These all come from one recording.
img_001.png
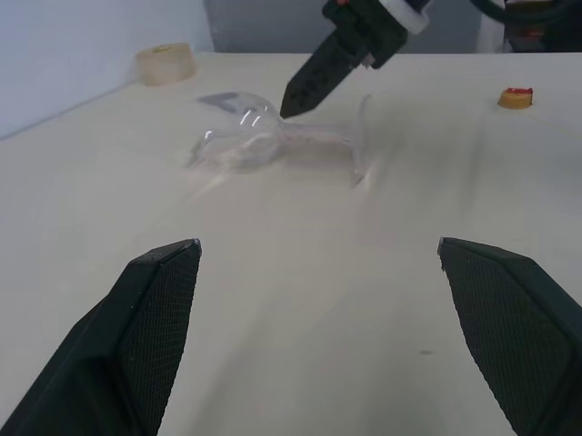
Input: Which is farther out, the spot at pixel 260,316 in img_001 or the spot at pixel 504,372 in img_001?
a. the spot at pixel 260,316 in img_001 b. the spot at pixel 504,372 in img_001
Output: a
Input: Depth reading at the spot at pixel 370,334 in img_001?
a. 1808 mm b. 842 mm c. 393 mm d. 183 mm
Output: d
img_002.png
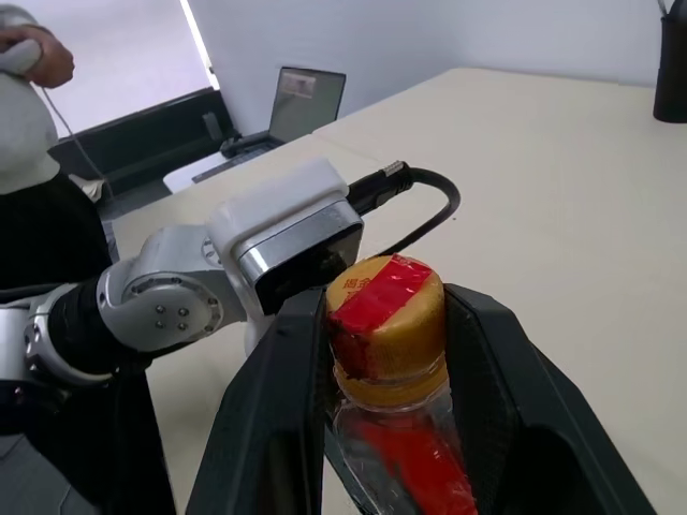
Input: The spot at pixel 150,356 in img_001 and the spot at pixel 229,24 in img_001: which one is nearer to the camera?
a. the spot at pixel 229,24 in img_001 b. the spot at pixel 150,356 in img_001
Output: b
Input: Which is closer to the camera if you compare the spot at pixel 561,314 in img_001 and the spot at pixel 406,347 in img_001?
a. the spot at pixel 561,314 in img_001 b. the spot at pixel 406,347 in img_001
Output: a
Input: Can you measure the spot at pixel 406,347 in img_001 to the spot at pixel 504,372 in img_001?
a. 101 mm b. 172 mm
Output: a
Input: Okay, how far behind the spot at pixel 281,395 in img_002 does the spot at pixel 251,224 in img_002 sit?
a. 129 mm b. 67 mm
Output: b
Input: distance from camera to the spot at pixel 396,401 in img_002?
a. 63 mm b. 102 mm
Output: b
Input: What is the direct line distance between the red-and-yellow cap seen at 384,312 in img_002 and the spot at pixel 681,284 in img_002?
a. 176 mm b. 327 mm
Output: b
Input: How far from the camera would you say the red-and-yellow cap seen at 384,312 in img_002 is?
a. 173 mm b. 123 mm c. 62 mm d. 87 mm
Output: d
